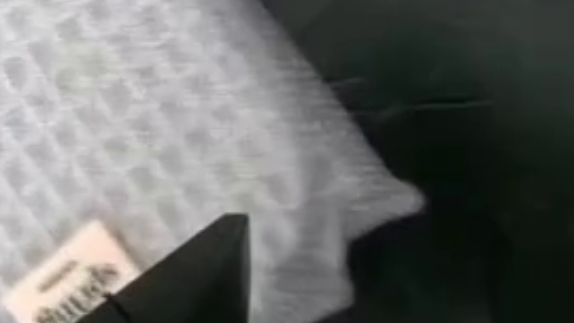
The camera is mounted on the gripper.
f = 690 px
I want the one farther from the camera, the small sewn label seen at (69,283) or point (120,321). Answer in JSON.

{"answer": "small sewn label seen at (69,283)"}

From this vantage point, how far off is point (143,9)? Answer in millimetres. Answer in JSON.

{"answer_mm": 130}

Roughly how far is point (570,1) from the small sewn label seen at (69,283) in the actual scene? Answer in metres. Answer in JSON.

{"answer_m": 0.108}

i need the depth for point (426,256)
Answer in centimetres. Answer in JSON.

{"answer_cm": 13.0}

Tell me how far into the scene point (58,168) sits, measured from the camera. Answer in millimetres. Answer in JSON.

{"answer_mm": 135}

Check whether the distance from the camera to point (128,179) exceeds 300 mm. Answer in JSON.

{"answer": false}

